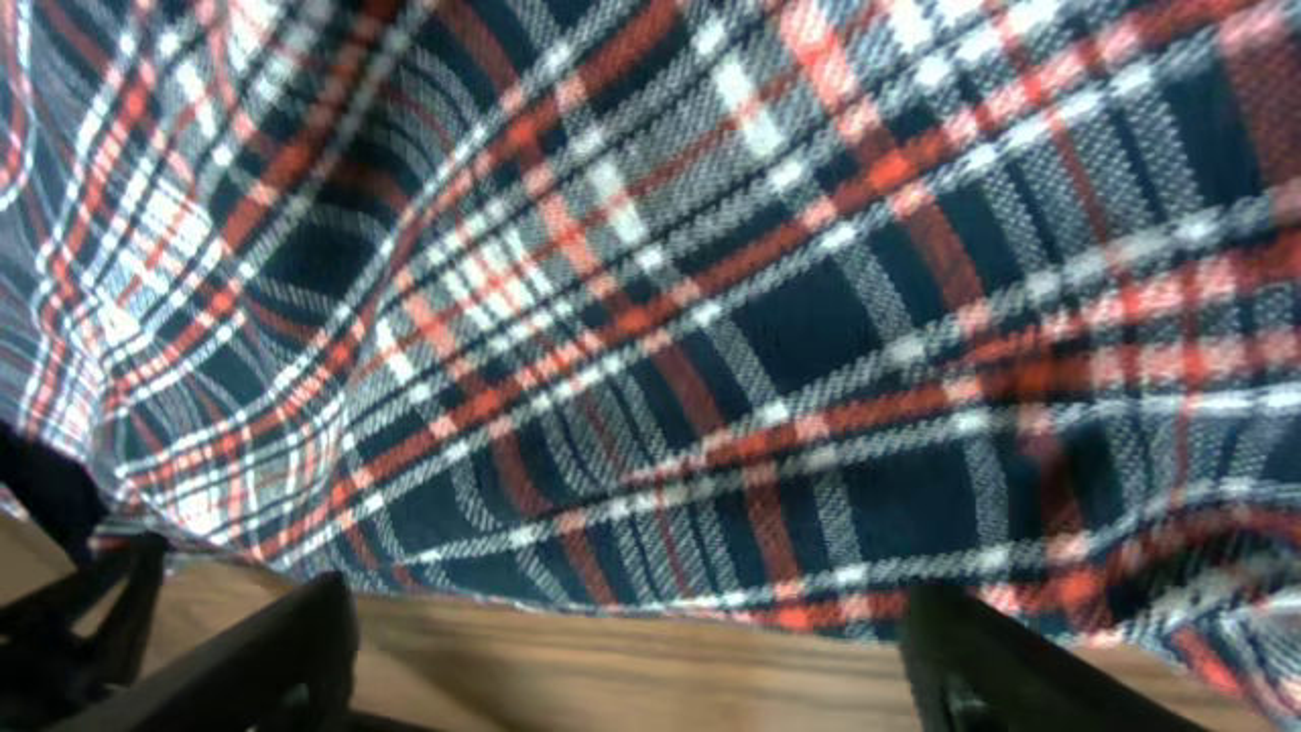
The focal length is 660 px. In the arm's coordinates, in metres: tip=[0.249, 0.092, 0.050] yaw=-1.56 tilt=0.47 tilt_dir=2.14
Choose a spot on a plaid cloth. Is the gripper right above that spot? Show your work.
Plaid cloth: pixel (738, 312)
Spot straight below the gripper: (734, 420)
Error right in the picture ~ -0.002 m
Error up in the picture ~ 0.022 m
Picture right, in the arm's axes = (cos(yaw), sin(yaw)) = (cos(-1.56), sin(-1.56)) = (0.011, -1.000)
Picture up, in the arm's axes = (-sin(yaw), cos(yaw)) = (1.000, 0.011)
Move = error right * picture right + error up * picture up = -0.002 * (0.011, -1.000) + 0.022 * (1.000, 0.011) = (0.022, 0.002) m
Goal = tip + move = (0.249, 0.092) + (0.022, 0.002) = (0.271, 0.094) m
Distance to move = sqrt(0.022**2 + 0.002**2) = 0.022 m
Lined up (within 0.02 m)? 0.022 >= 0.02, so no
